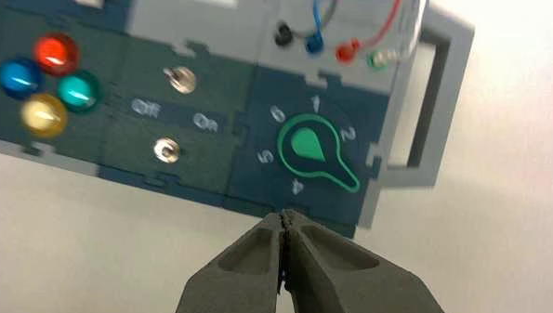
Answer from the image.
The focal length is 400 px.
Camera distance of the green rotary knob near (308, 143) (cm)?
approximately 26.7 centimetres
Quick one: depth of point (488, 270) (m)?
approximately 0.379 metres
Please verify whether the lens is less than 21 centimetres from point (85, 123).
no
